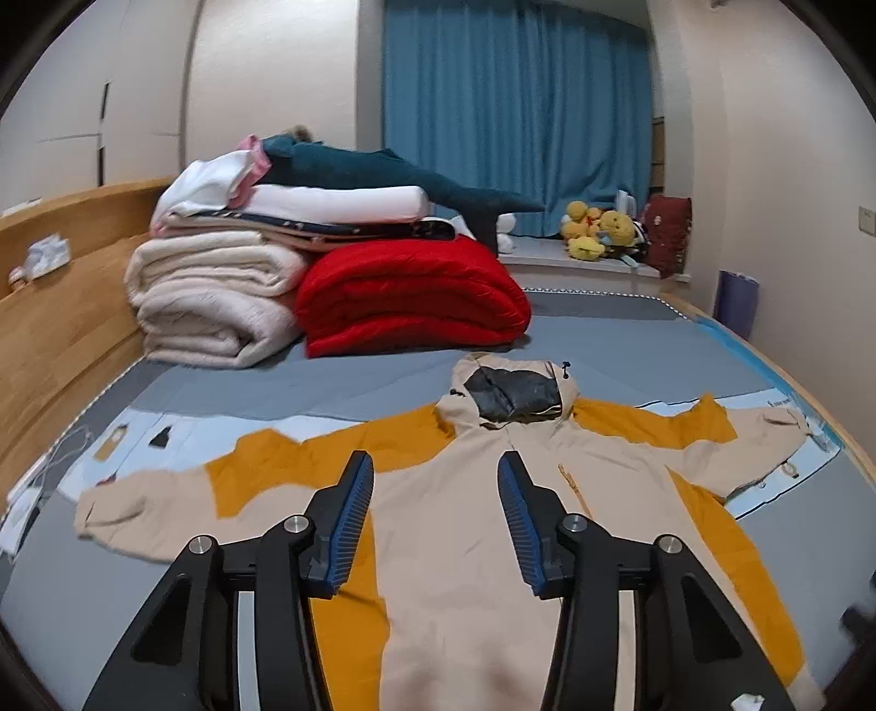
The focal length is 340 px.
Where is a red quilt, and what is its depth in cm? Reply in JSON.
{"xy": [372, 297], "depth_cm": 75.2}
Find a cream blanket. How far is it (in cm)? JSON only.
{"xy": [241, 262], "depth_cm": 73.9}
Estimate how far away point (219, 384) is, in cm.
70.6
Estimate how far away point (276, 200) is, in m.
0.755
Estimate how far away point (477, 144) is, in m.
1.596
